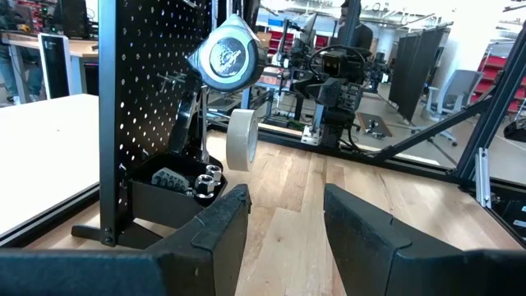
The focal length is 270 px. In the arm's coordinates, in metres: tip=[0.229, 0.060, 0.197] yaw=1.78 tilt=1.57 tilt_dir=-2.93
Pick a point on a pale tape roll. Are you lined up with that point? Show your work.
Pale tape roll: pixel (242, 132)
Going straight down, the gripper lands: below the image
Offset right in the image ≈ -0.042 m
Offset up in the image ≈ 0.331 m
Image right, in the arm's axes = (cos(yaw), sin(yaw)) = (cos(1.78), sin(1.78)) = (-0.208, 0.978)
Image up, in the arm's axes = (-sin(yaw), cos(yaw)) = (-0.978, -0.208)
Move = offset right × image right + offset up × image up = -0.042 × (-0.208, 0.978) + 0.331 × (-0.978, -0.208) = (-0.315, -0.110) m
Target = tip + move = (0.229, 0.060) + (-0.315, -0.110) = (-0.086, -0.050) m
Length of the move = √((-0.315)² + (-0.110)²) = 0.334 m
Lined up (within 0.02 m)? 0.334 ≥ 0.02, so no
